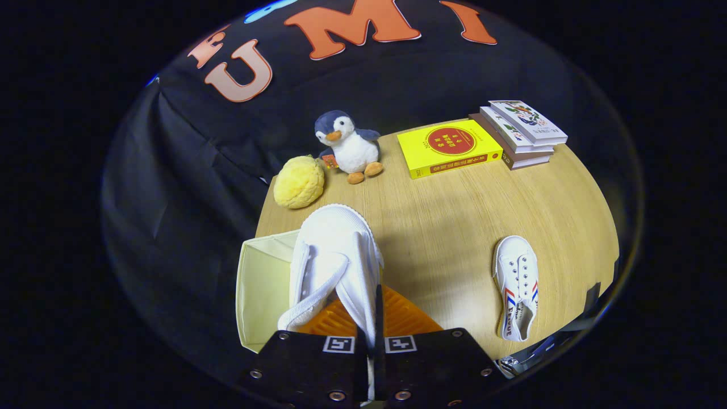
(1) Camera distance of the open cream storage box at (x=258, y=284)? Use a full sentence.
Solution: The open cream storage box at (x=258, y=284) has a depth from the camera of 0.308 m.
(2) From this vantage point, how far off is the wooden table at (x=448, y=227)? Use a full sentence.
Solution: The estimated depth of the wooden table at (x=448, y=227) from the camera is 0.366 m.
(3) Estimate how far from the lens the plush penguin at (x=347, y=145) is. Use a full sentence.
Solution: The plush penguin at (x=347, y=145) has a depth from the camera of 0.443 m.
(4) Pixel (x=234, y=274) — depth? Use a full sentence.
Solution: The depth of pixel (x=234, y=274) is 0.737 m.
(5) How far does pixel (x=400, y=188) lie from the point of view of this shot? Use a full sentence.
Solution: Seen from the camera, pixel (x=400, y=188) lies at a depth of 0.459 m.
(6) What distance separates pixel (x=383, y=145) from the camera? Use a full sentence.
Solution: The picture puts pixel (x=383, y=145) at a depth of 0.577 m.
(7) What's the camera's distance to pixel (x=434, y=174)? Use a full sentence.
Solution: The distance from the camera to pixel (x=434, y=174) is 0.444 m.
